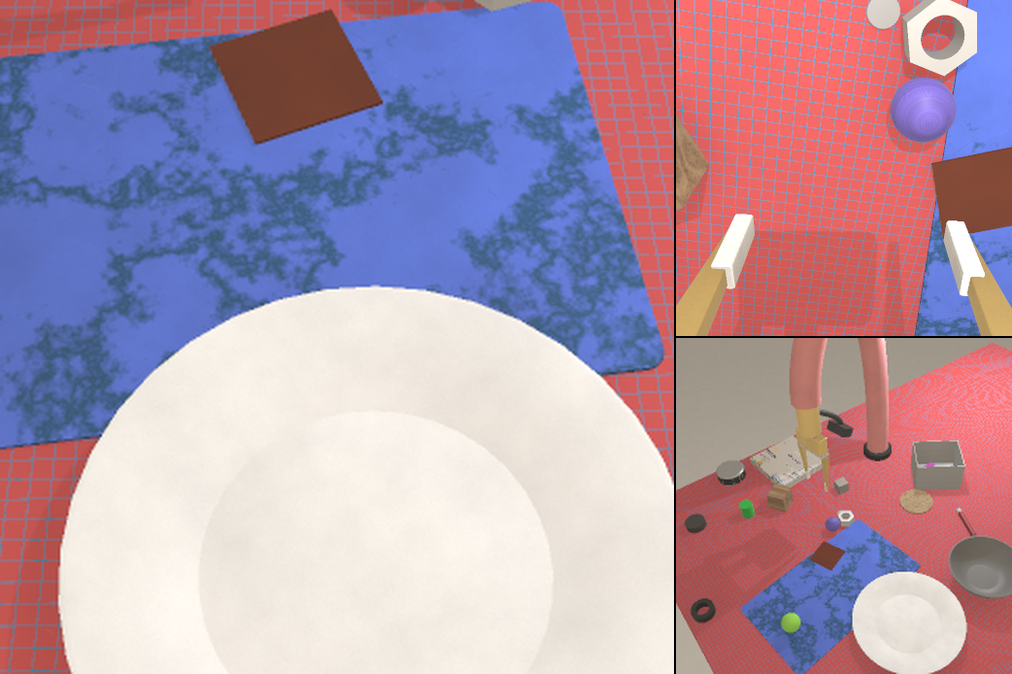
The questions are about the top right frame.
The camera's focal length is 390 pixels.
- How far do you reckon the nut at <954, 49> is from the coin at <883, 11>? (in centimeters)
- 4.7 centimetres
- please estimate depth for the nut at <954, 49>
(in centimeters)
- 22.6 centimetres
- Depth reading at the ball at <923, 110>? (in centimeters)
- 22.0 centimetres
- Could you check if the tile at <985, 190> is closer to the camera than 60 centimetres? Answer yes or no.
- yes
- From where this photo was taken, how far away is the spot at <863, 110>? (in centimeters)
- 26.0 centimetres
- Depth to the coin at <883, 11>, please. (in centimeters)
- 22.7 centimetres
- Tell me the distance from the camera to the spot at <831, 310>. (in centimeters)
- 35.3 centimetres
